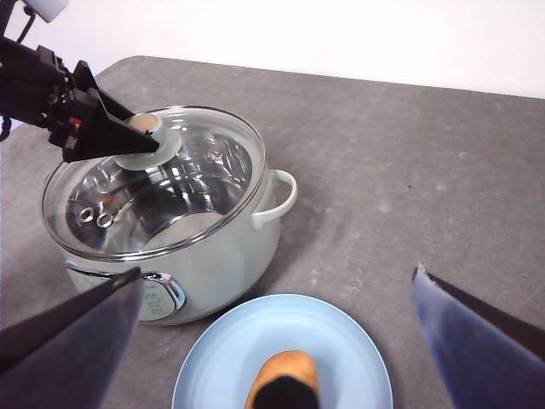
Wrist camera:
Q: relative position of the plate located at [341, 359] wrt fingertips in gripper coords
Use cm.
A: 6.2 to the right; 21.2 down; 18.7 forward
Q: can u tell if the lid located at [197, 182] is left or right of gripper
A: left
Q: How far are the tips of the gripper jaws from the steamer located at [239, 247] in cm? Digits only.
A: 25.5
